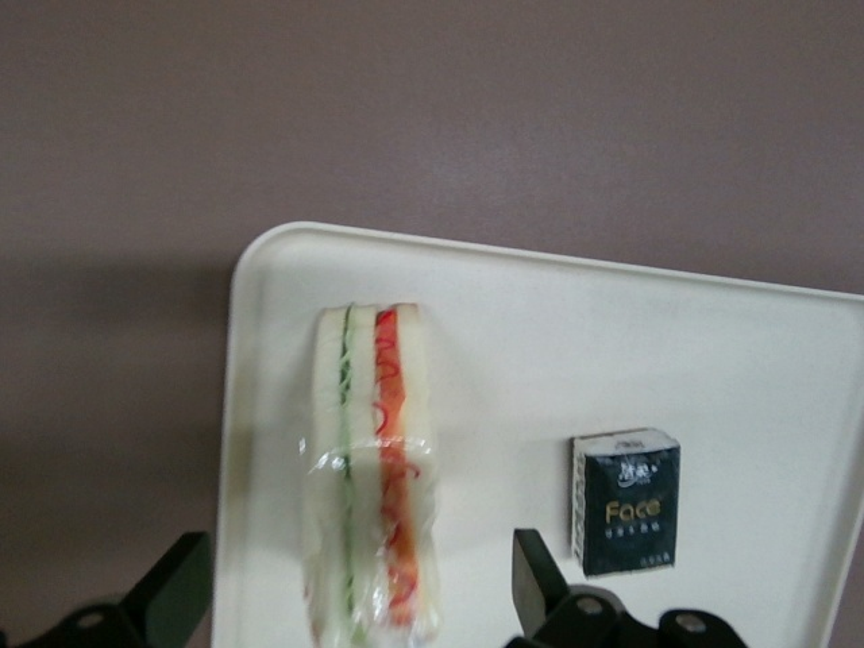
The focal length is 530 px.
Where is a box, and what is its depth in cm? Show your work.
Position in the image: (625, 501)
Opposite edges: (626, 431), (626, 571)
Size in the image = 571 - 431 = 140 px
True size: about 7.3 cm
Distance from the camera = focal length * true size / size in the image = 530 * 7.3 / 140 = 27.6 cm
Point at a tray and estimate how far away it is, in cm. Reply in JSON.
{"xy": [540, 338], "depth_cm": 28.3}
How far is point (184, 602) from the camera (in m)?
0.124
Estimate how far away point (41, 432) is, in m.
0.256
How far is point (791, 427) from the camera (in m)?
0.317
